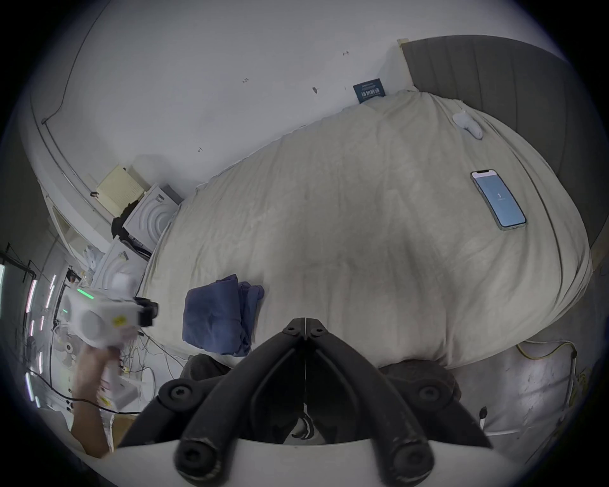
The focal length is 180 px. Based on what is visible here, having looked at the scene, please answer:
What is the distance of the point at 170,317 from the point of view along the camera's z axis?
1.586 ft

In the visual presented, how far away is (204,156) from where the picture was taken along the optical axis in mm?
1215

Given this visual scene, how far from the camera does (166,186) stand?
146.1 centimetres

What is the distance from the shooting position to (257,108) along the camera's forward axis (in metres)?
0.935

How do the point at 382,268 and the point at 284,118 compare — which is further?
the point at 284,118

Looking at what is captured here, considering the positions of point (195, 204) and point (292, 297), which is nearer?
point (292, 297)

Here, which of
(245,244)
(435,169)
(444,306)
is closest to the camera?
(444,306)

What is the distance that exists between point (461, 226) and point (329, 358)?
0.294 metres

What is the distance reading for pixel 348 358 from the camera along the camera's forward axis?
0.220ft

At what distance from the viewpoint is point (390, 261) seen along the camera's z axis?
258mm

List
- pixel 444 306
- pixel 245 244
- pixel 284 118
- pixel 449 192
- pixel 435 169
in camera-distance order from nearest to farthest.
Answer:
pixel 444 306 < pixel 449 192 < pixel 435 169 < pixel 245 244 < pixel 284 118

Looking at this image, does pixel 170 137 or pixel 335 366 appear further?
pixel 170 137

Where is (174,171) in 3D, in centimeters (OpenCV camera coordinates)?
(-121.8, -67.7, 132.3)

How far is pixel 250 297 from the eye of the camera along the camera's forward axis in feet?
1.107

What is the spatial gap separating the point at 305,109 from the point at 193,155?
3.201 feet

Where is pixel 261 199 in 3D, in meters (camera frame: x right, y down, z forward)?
(-0.138, -0.143, 0.561)

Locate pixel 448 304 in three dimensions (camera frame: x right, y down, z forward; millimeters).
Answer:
(192, 81, 180)

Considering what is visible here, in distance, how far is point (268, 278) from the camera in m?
0.361

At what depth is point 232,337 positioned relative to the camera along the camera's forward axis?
0.901 feet

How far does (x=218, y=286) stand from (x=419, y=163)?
503mm

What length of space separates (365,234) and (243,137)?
3.993 feet

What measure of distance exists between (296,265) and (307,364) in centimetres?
26.3

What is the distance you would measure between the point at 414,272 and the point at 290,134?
97.5 centimetres
